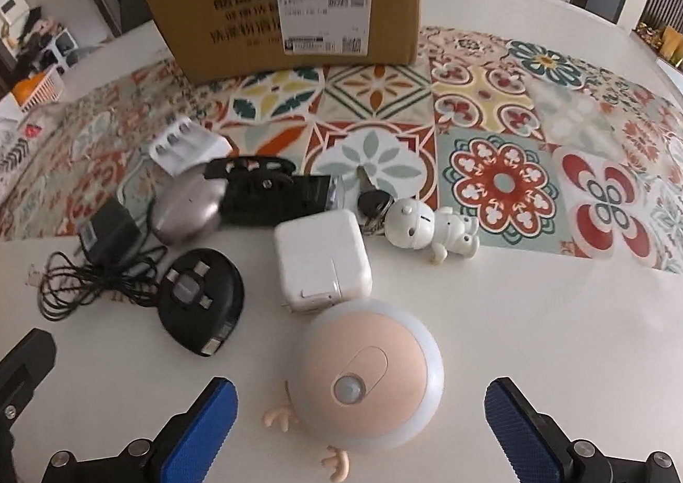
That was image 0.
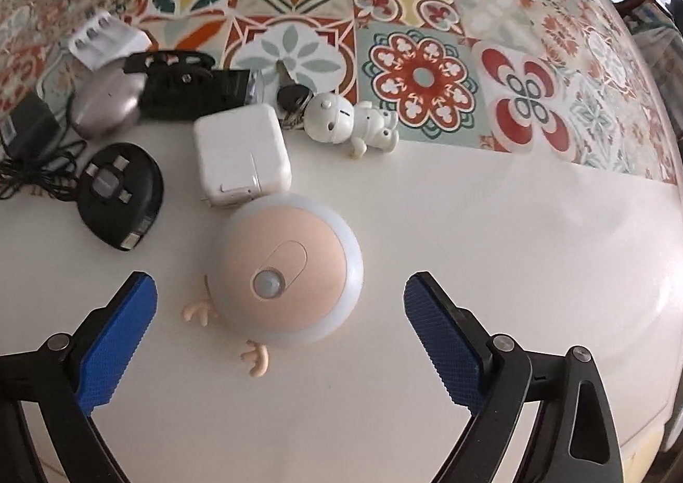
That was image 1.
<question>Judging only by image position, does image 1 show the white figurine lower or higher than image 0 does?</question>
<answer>Higher.</answer>
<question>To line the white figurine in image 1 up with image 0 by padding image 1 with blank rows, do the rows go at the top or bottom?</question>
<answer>Top.</answer>
